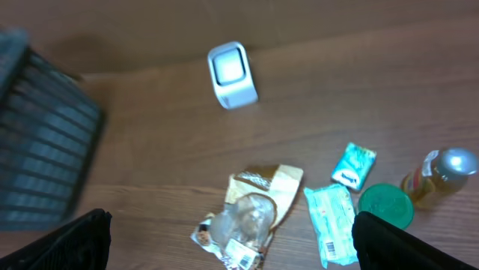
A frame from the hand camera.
Q: Would the teal packet at (356, 161) remain out ahead of the end effector after it moves 70 centimeters forward? Write 1 for yes and 0 for no.
A: 0
Q: how far sideways is the teal packet at (356, 161) from the tool tip
Tell me briefly.
A: Looks like 20.6 centimeters right.
